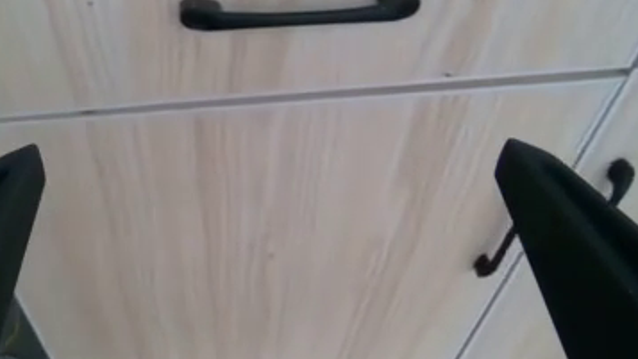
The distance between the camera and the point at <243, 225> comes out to nineteen inches.
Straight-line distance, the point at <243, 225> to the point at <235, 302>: five inches.
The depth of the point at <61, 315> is twenty inches.
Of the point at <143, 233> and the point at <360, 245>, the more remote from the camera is the point at <360, 245>.
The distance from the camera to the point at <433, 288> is twenty-five inches.
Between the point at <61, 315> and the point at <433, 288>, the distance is fifteen inches.
